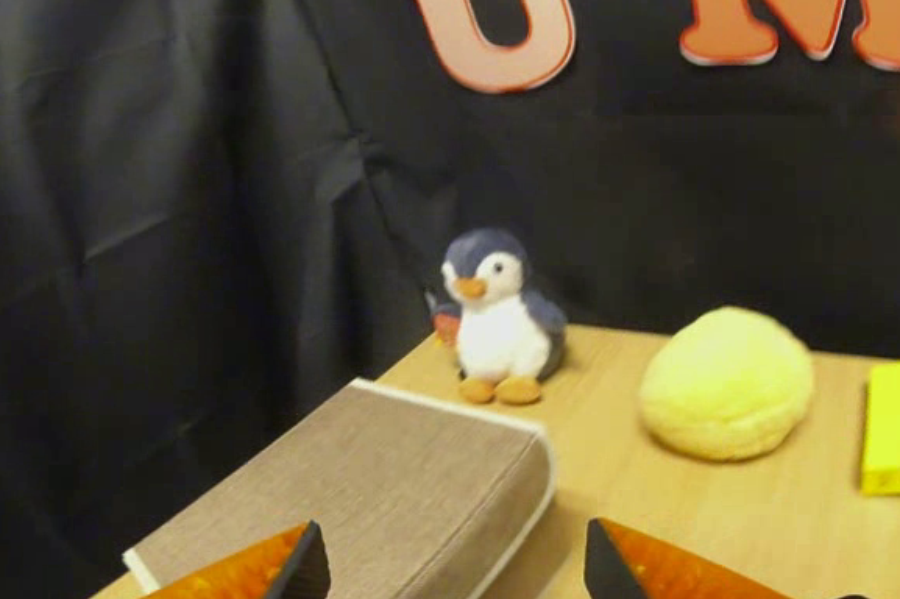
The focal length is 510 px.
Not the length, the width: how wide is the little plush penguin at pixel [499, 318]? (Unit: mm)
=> 128 mm
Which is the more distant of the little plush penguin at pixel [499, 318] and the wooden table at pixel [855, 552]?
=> the little plush penguin
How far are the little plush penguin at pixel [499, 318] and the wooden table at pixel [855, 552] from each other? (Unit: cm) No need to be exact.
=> 51 cm
